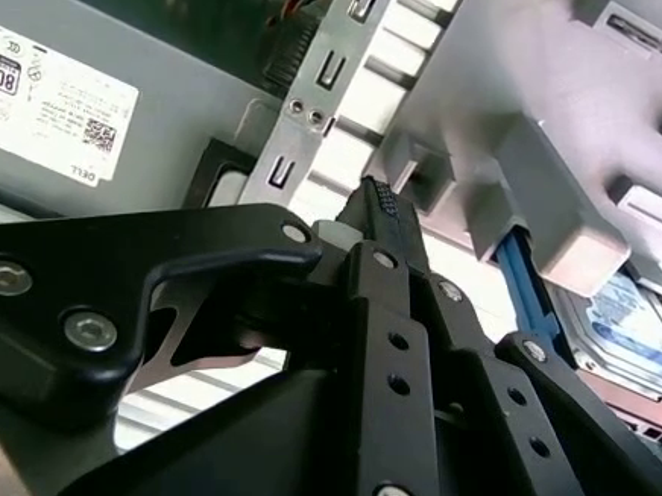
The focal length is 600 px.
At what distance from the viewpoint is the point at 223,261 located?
0.326ft

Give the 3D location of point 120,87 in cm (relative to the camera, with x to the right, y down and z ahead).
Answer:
(-7.0, -5.3, 20.0)

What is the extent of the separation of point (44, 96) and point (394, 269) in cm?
14.8

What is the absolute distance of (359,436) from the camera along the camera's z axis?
0.231ft

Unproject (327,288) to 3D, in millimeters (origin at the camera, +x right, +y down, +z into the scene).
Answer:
(-1, 8, 113)

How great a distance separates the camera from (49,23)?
19.1 cm

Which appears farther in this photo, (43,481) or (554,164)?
(554,164)

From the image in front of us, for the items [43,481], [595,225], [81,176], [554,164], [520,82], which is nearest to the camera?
[43,481]

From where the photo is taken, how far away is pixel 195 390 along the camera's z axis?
399 millimetres

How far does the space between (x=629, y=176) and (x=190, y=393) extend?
1.031 feet

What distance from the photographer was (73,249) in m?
0.086

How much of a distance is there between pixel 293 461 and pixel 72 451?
0.086 ft

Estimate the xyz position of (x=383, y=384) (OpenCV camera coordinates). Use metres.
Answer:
(0.007, 0.019, 0.082)

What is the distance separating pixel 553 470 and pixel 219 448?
0.144 feet

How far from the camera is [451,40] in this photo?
335 millimetres

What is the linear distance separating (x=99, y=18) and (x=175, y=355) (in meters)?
0.131

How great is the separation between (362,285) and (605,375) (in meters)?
0.196

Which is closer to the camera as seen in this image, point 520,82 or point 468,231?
point 520,82

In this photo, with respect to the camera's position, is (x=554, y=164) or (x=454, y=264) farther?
(x=454, y=264)

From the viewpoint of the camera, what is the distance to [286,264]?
108 mm

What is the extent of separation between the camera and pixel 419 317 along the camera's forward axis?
0.388ft

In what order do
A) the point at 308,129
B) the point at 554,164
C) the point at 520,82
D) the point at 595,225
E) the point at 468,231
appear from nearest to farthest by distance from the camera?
1. the point at 308,129
2. the point at 595,225
3. the point at 554,164
4. the point at 520,82
5. the point at 468,231

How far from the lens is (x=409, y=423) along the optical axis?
0.076 metres
